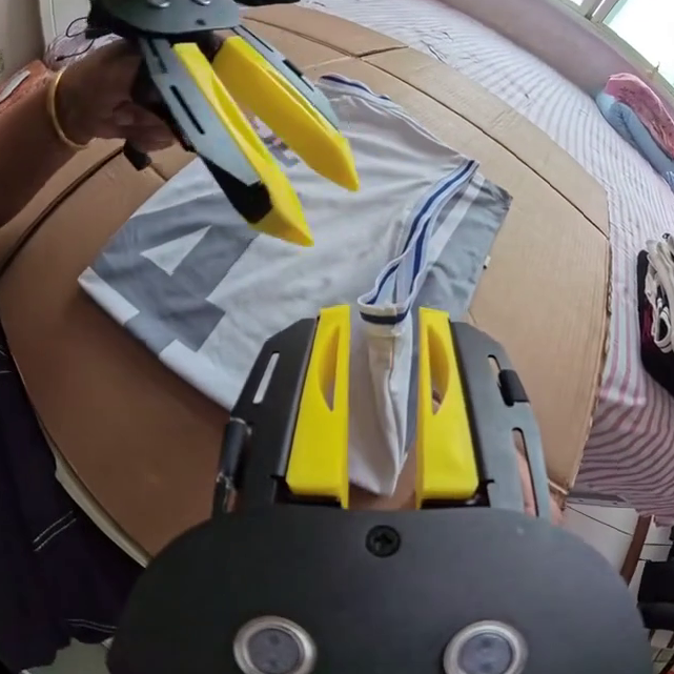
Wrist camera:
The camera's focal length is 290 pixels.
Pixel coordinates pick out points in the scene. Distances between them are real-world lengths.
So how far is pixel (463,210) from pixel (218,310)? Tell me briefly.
Roughly 41.2 cm.
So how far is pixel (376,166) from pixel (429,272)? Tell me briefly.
Roughly 20.0 cm.
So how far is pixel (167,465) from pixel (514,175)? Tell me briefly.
Roughly 81.9 cm.
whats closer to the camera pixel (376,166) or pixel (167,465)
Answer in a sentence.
The closer one is pixel (167,465).
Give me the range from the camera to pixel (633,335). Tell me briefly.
Estimated at 47.1 cm.
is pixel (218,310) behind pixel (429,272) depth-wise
no
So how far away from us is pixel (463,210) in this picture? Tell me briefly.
About 44.0 cm.
